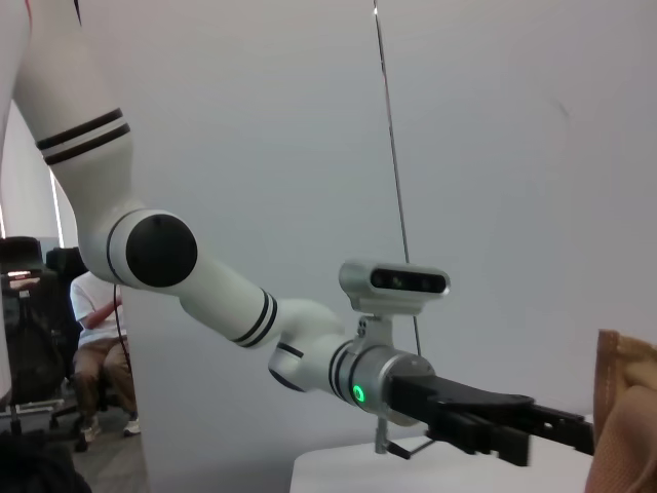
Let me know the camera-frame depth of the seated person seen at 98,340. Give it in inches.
107.6 inches.
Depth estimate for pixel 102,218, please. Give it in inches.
20.5 inches.
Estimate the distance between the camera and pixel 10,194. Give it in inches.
131.4 inches.
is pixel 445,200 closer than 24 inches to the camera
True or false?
False.
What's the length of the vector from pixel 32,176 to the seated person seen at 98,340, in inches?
45.1 inches.
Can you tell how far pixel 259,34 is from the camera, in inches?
32.6 inches.
